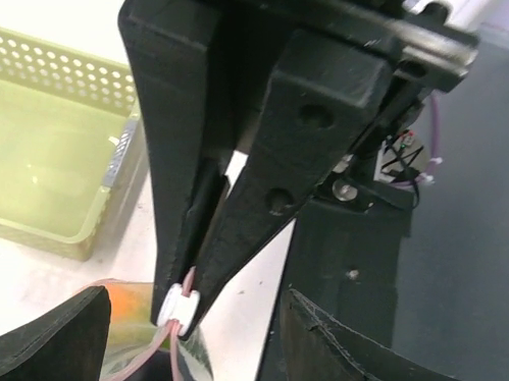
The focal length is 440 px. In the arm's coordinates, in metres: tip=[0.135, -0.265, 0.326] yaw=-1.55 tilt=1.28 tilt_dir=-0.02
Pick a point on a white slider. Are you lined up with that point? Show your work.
White slider: at (180, 308)
Going straight down, the gripper lands at: (193, 298)
Error right in the picture: about -0.005 m
Error up in the picture: about -0.004 m
Picture right, in the arm's axes = (cos(yaw), sin(yaw)) = (cos(-1.55), sin(-1.55)) = (0.021, -1.000)
Picture up, in the arm's axes = (-sin(yaw), cos(yaw)) = (1.000, 0.021)
Move = error right * picture right + error up * picture up = -0.005 * (0.021, -1.000) + (-0.004) * (1.000, 0.021) = (-0.004, 0.005) m
Goal = tip + move = (0.135, -0.265) + (-0.004, 0.005) = (0.131, -0.260) m
Length of the move = sqrt((-0.004)^2 + 0.005^2) = 0.006 m
Lined up (within 0.02 m)? 0.006 < 0.02, so yes
